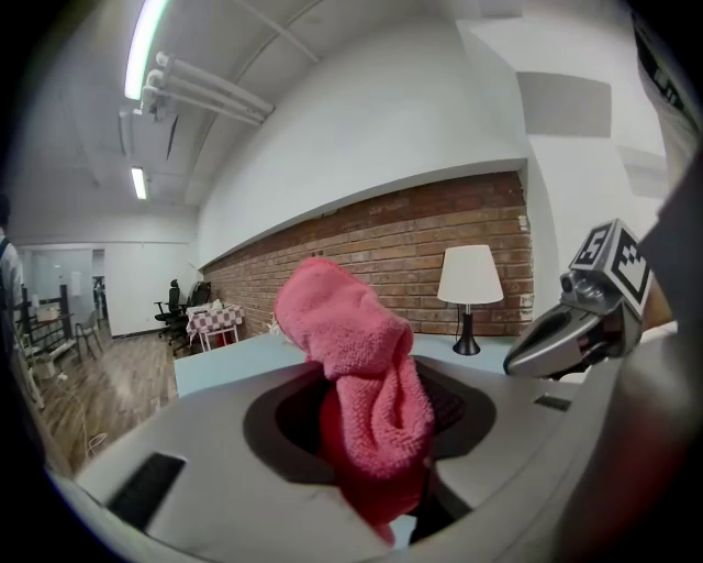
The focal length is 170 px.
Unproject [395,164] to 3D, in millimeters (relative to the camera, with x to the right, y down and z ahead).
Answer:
(147, -456, 578)

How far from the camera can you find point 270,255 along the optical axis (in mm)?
1269

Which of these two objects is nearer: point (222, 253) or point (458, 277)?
point (458, 277)

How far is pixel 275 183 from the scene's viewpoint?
99.2 cm

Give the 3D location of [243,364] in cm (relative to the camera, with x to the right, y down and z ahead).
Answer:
(-41.2, 30.7, 48.0)

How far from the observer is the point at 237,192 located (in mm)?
1360

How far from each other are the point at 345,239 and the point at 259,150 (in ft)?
4.173

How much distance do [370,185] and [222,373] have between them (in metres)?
0.894

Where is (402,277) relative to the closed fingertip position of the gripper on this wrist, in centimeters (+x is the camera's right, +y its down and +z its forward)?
(18.9, -5.6, 62.6)

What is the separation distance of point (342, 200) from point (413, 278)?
19.59 inches

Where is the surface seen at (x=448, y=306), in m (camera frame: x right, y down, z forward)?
(0.373, 0.117, 0.637)

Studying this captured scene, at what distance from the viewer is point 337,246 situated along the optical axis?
2.993 ft

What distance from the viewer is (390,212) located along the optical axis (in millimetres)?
745

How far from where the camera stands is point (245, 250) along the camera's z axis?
153.3cm

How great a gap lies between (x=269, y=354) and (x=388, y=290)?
1.907 ft

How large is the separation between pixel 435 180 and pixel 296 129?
1.032 meters

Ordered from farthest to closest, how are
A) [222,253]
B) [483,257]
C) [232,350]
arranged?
[222,253] > [232,350] > [483,257]

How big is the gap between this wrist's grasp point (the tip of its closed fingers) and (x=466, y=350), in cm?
52.9

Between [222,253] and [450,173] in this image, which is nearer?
[450,173]

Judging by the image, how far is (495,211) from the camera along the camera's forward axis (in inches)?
20.22

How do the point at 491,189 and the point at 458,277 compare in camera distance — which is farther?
the point at 491,189

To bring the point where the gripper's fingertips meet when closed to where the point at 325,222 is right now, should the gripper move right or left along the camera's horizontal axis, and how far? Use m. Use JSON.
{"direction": "left", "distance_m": 0.207}

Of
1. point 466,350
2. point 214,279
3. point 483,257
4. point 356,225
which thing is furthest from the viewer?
point 214,279

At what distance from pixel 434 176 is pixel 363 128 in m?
0.436

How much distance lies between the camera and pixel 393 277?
0.757 meters

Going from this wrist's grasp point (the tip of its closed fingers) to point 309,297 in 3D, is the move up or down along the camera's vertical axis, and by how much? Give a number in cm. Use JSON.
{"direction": "up", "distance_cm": 4.2}

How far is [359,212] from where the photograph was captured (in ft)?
2.720
